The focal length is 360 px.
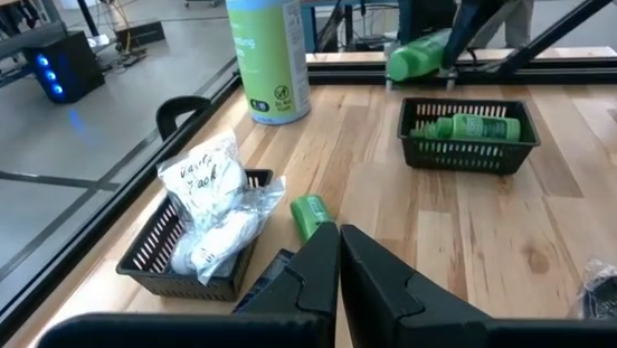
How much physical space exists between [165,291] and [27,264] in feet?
5.96

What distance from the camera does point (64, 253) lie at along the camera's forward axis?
1.314 ft

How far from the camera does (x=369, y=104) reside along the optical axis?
65.0 centimetres

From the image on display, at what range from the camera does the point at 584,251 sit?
34.8cm

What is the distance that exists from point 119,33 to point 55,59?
1.32 m

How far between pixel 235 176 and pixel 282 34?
26.4 centimetres

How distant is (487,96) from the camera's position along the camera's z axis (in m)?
0.63

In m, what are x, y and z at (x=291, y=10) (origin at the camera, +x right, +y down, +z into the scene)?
(-0.025, -0.237, 0.531)

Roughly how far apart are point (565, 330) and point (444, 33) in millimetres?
372

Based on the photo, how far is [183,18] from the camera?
524.2cm

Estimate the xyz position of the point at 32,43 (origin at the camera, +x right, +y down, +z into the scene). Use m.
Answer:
(-2.410, -1.143, 3.122)

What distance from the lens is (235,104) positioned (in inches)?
28.07

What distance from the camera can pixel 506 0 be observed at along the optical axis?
304 millimetres

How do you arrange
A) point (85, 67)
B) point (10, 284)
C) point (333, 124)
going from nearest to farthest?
1. point (333, 124)
2. point (10, 284)
3. point (85, 67)

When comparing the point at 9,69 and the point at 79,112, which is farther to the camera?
the point at 9,69

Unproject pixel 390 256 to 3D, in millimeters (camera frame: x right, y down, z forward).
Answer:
(18, 19, 81)

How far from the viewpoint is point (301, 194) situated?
0.47 metres

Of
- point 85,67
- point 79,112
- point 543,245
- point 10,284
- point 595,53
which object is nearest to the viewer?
point 543,245

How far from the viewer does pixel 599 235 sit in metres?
0.36

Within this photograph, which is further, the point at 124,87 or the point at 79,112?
the point at 124,87

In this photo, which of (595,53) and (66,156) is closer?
(595,53)

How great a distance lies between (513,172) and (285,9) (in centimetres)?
37.7

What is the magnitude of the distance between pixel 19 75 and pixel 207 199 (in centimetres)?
397.6
